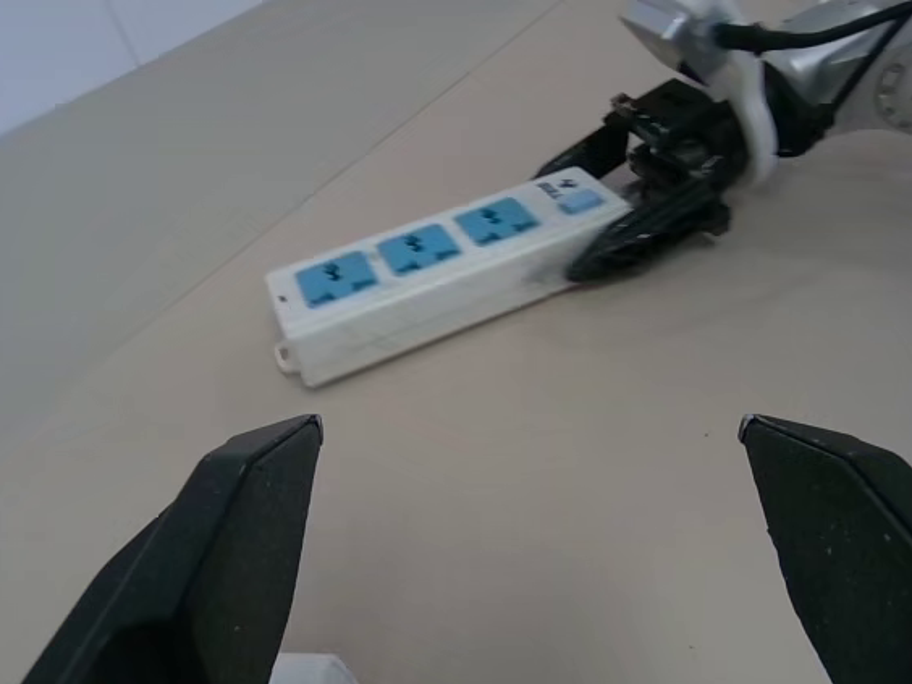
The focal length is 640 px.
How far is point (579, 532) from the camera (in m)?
0.23
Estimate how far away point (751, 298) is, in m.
0.31
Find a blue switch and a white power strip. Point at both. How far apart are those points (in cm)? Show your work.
Blue switch: at (345, 275), depth ≈ 30.1 cm
White power strip: at (384, 295), depth ≈ 28.7 cm
Gap in the image plane ≈ 2.3 cm
Depth gap = 30.1 - 28.7 = 1.4 cm
Distance = √(gap in the image plane² + depth gap²) = √(2.3² + 1.4²) = 2.7 cm
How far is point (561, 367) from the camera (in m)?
0.30
